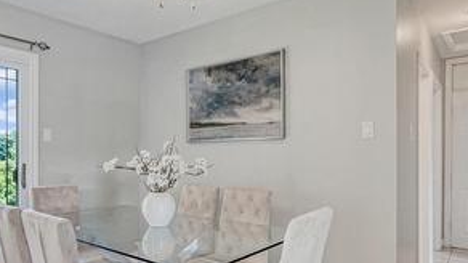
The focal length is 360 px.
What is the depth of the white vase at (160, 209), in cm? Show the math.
Opposite edges: (141, 209), (176, 209)
Actual size: about 23.2 cm
Size in the image = 176 - 141 = 35 px
Distance from the camera = focal length * actual size / size in the image = 360 * 23.2 / 35 = 238.6 cm
